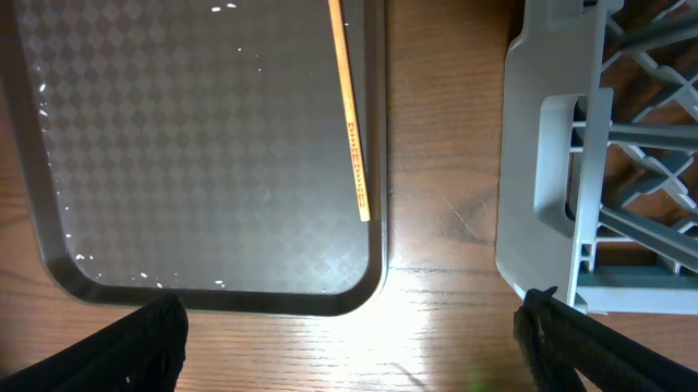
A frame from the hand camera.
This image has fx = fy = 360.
Prompt: Any wooden stick in view? (yes/no)
Response: Yes

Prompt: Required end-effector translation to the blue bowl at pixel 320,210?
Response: Can't see any blue bowl

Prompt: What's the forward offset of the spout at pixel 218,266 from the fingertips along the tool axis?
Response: Not in this picture

Prompt: How far are the pincers' tips from the grey dishwasher rack at pixel 545,163?
Response: Approx. 0.147m

